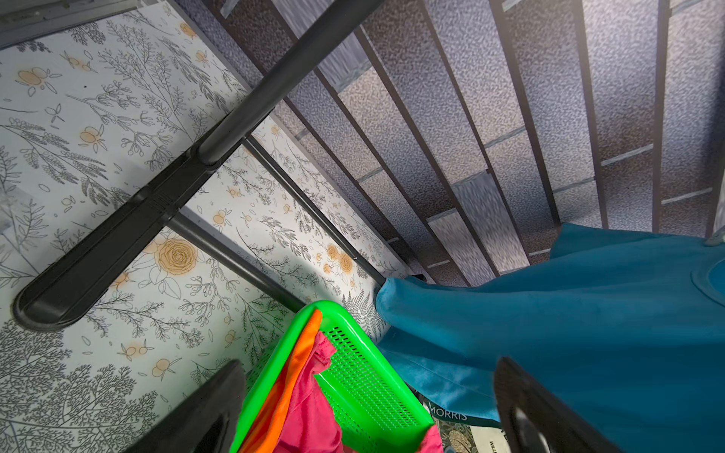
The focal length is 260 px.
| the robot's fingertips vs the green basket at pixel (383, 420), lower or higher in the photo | Higher |
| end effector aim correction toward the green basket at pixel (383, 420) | Right: 2.9 cm / down: 38.6 cm |
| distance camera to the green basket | 43.3 cm |
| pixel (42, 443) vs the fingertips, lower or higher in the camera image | Lower |
